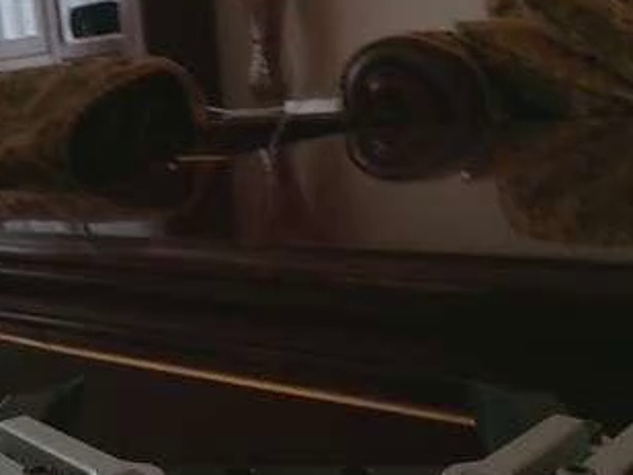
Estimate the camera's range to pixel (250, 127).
~1855 millimetres

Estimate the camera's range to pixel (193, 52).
~2782 millimetres

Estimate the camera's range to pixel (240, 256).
~469 millimetres

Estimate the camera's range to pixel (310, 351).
~478 millimetres

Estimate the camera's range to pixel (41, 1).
~2764 millimetres

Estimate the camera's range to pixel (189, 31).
~2760 millimetres

